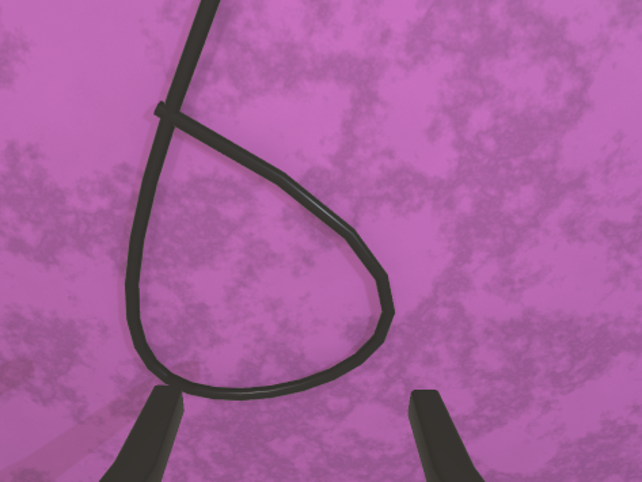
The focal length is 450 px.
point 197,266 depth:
8.5 in
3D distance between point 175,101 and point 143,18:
1.3 in
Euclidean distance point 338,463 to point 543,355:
5.3 in
